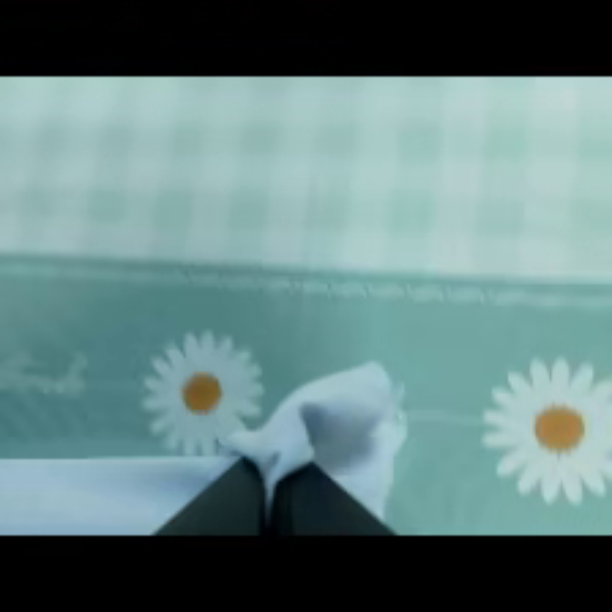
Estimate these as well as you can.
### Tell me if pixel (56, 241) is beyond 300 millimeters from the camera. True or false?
True.

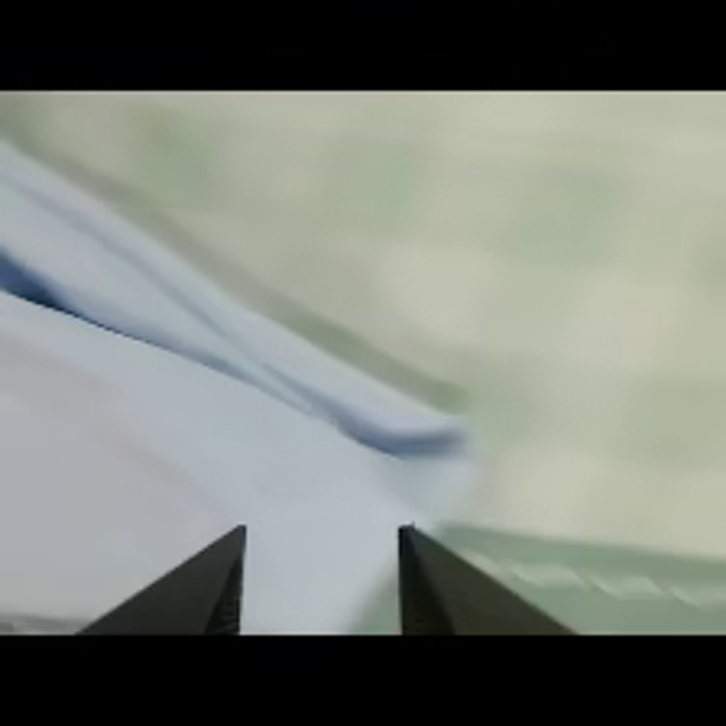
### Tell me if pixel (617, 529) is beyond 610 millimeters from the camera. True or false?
False.

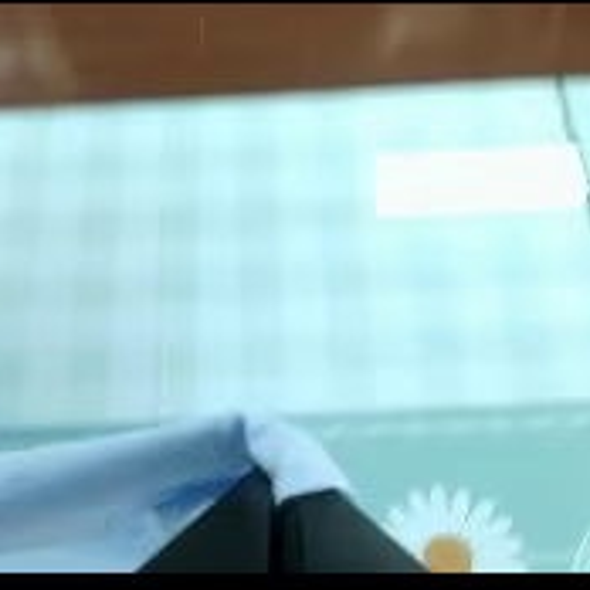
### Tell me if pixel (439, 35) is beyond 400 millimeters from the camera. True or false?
True.

